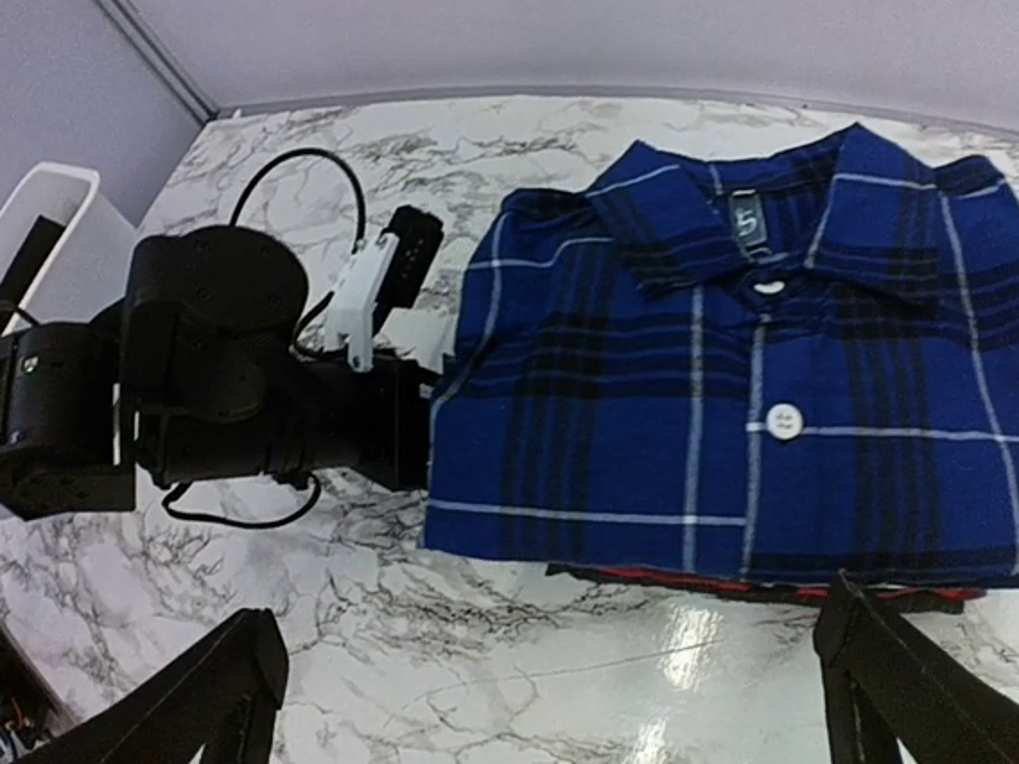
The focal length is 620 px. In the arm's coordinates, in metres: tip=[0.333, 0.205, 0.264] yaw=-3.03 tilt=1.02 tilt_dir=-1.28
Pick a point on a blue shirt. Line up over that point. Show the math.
Blue shirt: pixel (795, 379)
Going straight down, the gripper lands at: (667, 658)
Offset right in the picture ≈ 0.071 m
Offset up in the picture ≈ 0.099 m
Picture right, in the arm's axes = (cos(yaw), sin(yaw)) = (cos(-3.03), sin(-3.03)) = (-0.994, -0.111)
Picture up, in the arm's axes = (-sin(yaw), cos(yaw)) = (0.111, -0.994)
Move = offset right × picture right + offset up × picture up = 0.071 × (-0.994, -0.111) + 0.099 × (0.111, -0.994) = (-0.060, -0.106) m
New position = tip + move = (0.333, 0.205) + (-0.060, -0.106) = (0.273, 0.099) m
Distance to move = √((-0.060)² + (-0.106)²) = 0.122 m
Lined up to begin with (within 0.02 m)? 0.122 ≥ 0.02, so no
